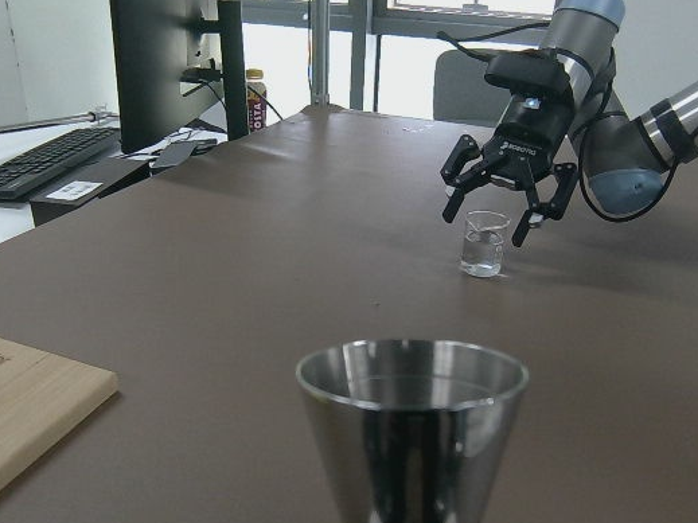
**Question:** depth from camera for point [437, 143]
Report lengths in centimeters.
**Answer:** Roughly 118.3 cm.

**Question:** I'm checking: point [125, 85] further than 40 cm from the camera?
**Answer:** Yes.

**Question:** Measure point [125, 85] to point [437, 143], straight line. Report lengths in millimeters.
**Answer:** Roughly 563 mm.

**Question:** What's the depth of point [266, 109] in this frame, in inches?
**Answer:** Roughly 53.5 in.

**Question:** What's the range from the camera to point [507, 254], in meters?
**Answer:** Roughly 0.740 m.

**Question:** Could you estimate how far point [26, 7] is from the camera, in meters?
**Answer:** Roughly 2.140 m.

